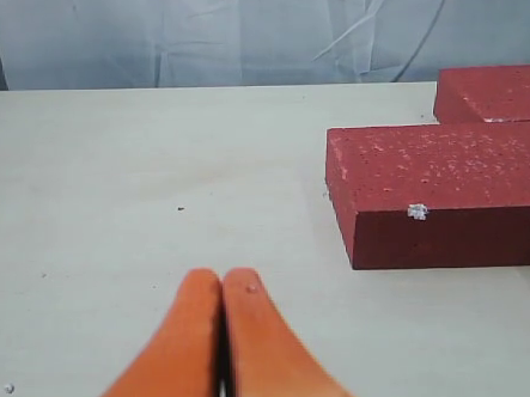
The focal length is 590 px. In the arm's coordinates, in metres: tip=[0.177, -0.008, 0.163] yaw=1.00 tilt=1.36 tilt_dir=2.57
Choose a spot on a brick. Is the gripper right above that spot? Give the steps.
Brick: at (497, 184)
Where the gripper would land: below the image
Error right in the image ≈ 0.191 m
Error up in the image ≈ 0.245 m
Image right, in the arm's axes = (cos(yaw), sin(yaw)) = (cos(1.00), sin(1.00)) = (0.540, 0.841)
Image up, in the arm's axes = (-sin(yaw), cos(yaw)) = (-0.841, 0.540)
Move = error right × image right + error up × image up = 0.191 × (0.540, 0.841) + 0.245 × (-0.841, 0.540) = (-0.103, 0.293) m
New position = tip + move = (0.177, -0.008) + (-0.103, 0.293) = (0.074, 0.285) m
Length of the move = √((-0.103)² + 0.293²) = 0.311 m
Lined up (within 0.02 m)? 0.311 ≥ 0.02, so no
